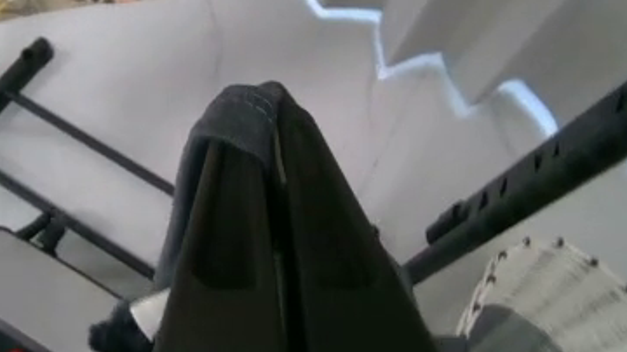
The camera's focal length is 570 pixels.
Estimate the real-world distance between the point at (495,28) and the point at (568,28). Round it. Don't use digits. eleven centimetres
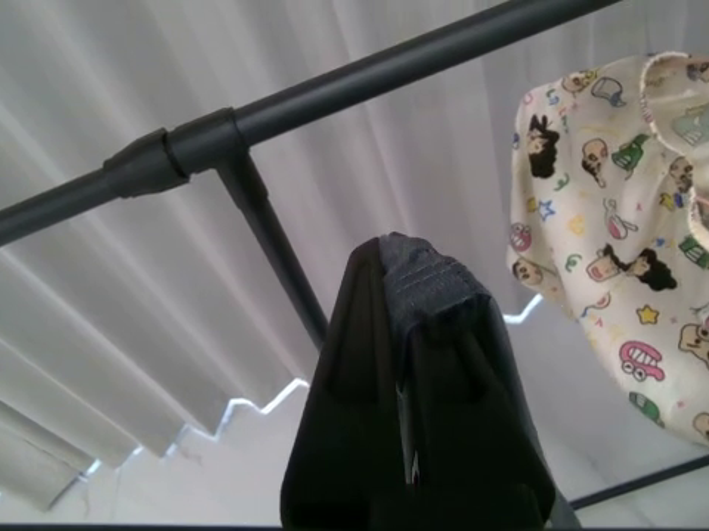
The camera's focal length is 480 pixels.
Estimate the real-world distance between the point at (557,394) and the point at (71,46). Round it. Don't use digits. one hundred twenty-nine centimetres
